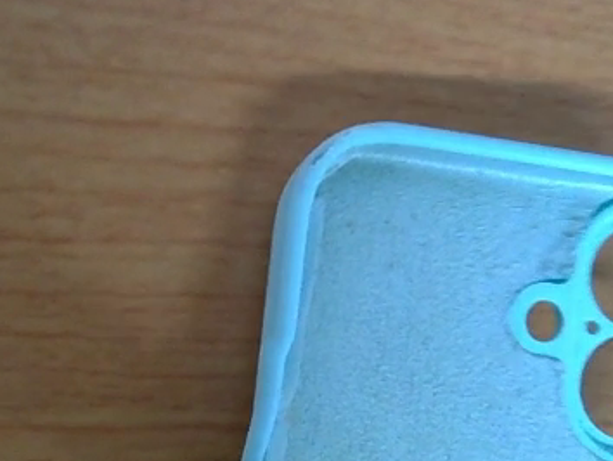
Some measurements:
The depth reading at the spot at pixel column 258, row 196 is 10 cm.
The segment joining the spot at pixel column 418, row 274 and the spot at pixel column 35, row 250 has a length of 6 cm.
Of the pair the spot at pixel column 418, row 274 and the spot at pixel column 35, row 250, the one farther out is the spot at pixel column 418, row 274.
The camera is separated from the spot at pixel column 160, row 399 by 10 cm.
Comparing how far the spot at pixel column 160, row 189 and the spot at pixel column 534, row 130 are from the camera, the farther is the spot at pixel column 534, row 130.
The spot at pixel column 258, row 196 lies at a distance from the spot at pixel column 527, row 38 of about 5 cm.
